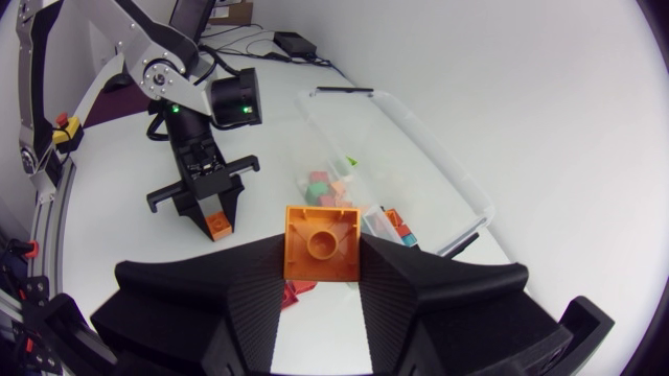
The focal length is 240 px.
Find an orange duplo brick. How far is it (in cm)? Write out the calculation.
Position in the image: (321, 257)
Opposite edges: (321, 279), (324, 207)
Apparent size = √((324 - 321)² + (279 - 207)²) = 72 px
Real size ≈ 3.1 cm
Distance = focal length × real size / apparent size = 240 × 3.1 / 72 = 10.3 cm
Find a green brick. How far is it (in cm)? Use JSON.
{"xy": [317, 189], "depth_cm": 35.9}
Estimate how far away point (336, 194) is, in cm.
30.3
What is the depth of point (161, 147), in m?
0.417
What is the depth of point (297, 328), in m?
0.269
